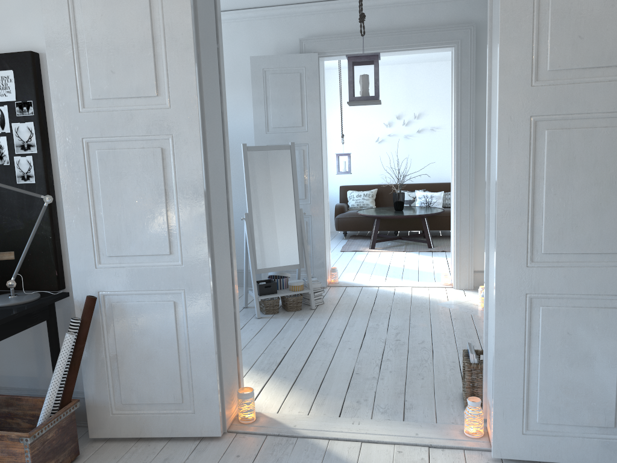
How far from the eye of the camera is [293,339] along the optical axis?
4043 millimetres

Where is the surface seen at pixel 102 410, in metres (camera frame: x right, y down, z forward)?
(-1.02, 0.84, 2.64)

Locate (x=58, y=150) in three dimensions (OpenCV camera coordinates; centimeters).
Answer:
(-114, -41, 244)

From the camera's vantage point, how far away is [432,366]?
343cm

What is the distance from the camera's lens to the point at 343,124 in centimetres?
925

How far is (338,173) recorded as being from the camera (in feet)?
26.3

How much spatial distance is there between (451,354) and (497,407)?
131 cm

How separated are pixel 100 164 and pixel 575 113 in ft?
6.63

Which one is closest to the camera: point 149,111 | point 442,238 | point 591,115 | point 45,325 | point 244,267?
point 591,115

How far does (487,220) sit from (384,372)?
50.8 inches

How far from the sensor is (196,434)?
2633 millimetres

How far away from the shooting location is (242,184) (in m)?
5.64

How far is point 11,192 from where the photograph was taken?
8.74 feet

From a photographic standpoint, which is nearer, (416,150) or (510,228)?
(510,228)

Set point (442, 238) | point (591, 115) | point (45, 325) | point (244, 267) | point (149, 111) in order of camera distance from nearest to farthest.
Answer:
point (591, 115) → point (149, 111) → point (45, 325) → point (244, 267) → point (442, 238)

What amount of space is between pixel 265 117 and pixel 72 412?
353cm

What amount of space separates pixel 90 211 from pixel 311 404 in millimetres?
1553

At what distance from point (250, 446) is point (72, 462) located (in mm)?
829

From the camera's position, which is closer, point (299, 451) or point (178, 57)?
point (178, 57)

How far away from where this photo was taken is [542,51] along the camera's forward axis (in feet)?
6.76

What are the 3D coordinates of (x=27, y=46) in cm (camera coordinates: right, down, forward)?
(-136, -94, 258)

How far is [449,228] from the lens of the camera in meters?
8.21

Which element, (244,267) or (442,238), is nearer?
(244,267)
